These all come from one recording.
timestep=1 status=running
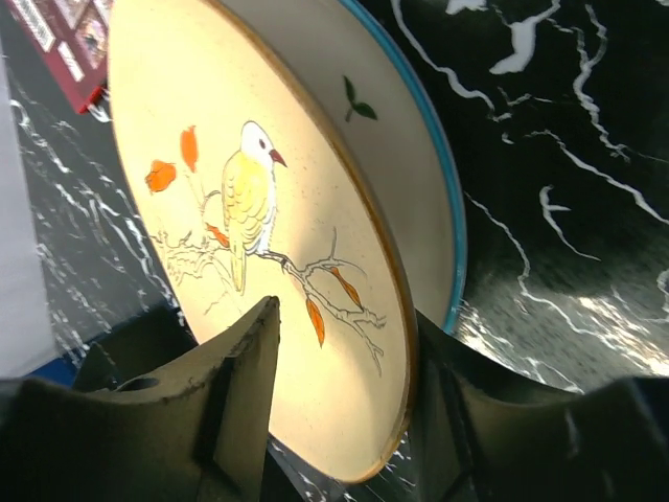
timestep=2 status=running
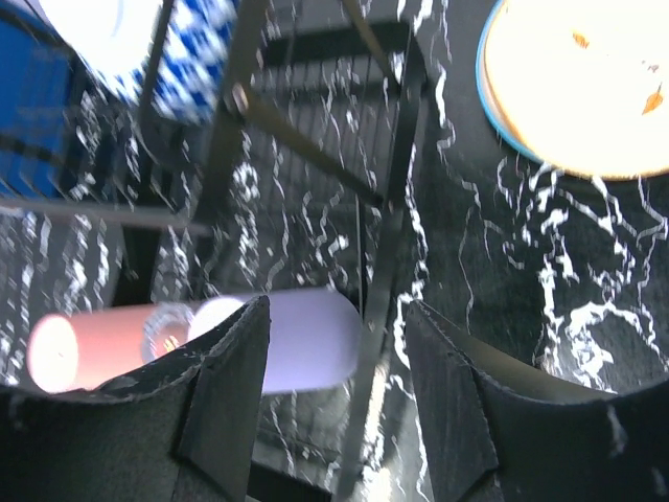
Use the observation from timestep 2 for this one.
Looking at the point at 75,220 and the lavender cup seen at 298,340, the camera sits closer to the lavender cup seen at 298,340.
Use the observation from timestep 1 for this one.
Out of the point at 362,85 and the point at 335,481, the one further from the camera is the point at 335,481.
